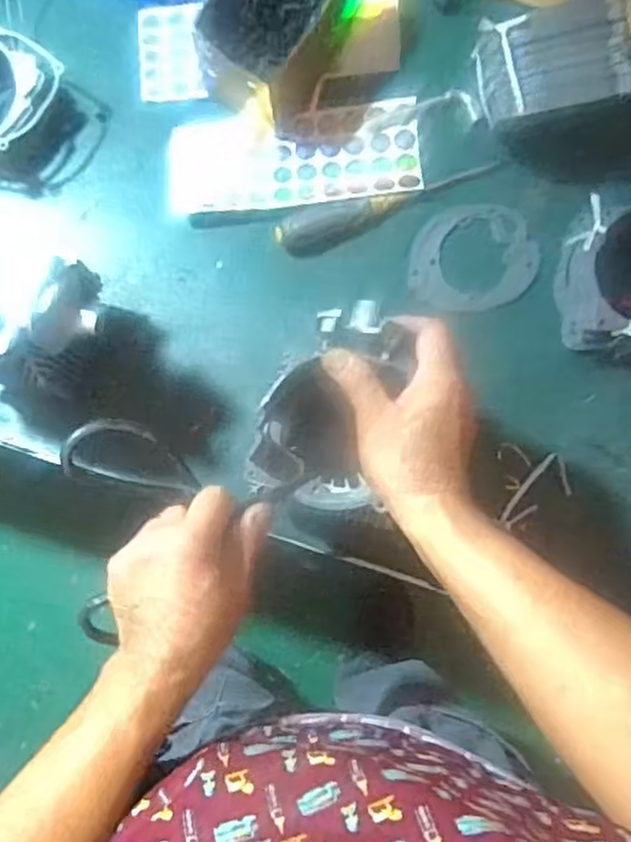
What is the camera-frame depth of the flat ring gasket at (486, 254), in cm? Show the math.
Edge pixels: (407, 259), (540, 259)
Physical size across the line of sight ≈ 13.1 cm
Size in pixels = 540 - 407 = 133 px
Focal length ≈ 700 px
Depth = focal length · physical size / size in pixels = 700 · 13.1 / 133 = 68.9 cm
